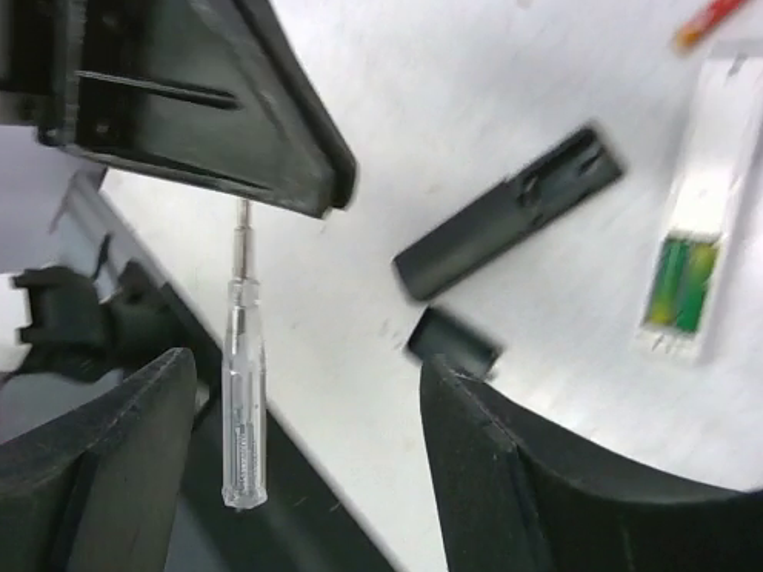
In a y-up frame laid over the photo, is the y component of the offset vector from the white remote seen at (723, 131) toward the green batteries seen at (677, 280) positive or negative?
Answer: negative
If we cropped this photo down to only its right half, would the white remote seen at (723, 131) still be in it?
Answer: yes
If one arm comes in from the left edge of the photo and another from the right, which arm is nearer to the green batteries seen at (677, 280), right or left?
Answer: right
